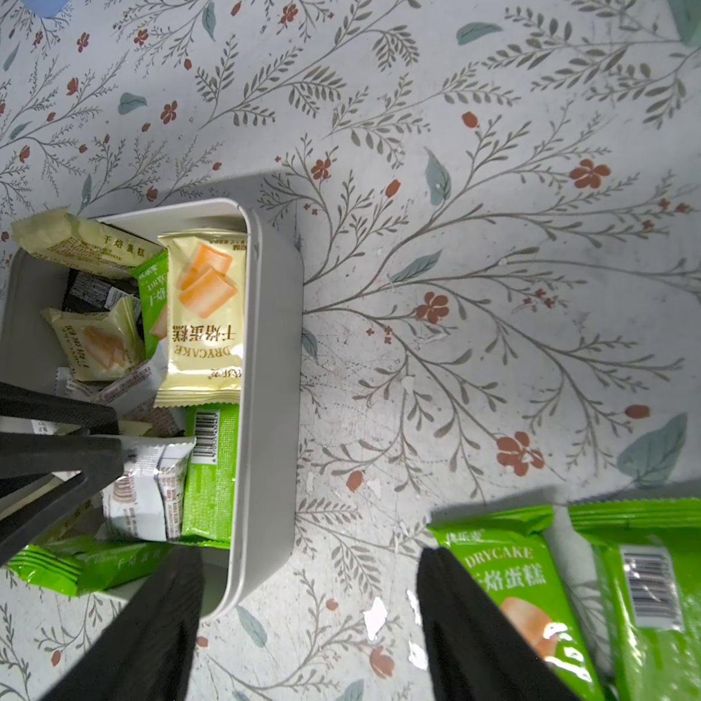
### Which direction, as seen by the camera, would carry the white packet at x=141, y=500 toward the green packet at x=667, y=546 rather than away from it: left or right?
Right

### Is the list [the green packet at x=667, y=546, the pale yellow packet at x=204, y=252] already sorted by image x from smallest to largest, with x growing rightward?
No

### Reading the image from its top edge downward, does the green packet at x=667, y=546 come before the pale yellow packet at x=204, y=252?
No

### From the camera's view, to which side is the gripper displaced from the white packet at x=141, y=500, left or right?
Right

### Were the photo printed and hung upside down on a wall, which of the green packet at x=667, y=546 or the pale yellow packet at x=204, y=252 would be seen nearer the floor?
The pale yellow packet

